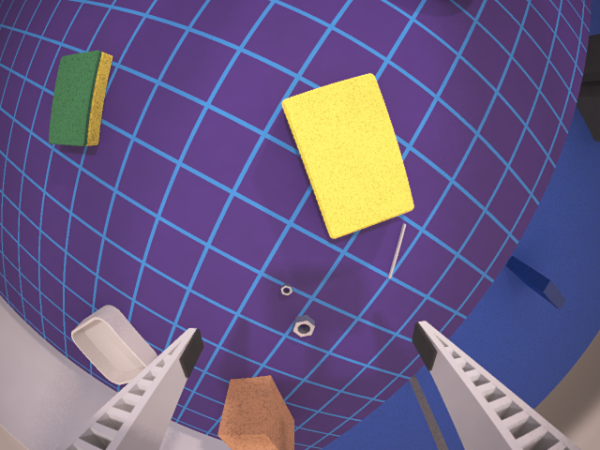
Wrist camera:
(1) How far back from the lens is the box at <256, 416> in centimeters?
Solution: 22.5cm
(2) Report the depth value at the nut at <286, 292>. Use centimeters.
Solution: 24.5cm
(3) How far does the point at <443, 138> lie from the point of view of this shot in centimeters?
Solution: 20.7cm
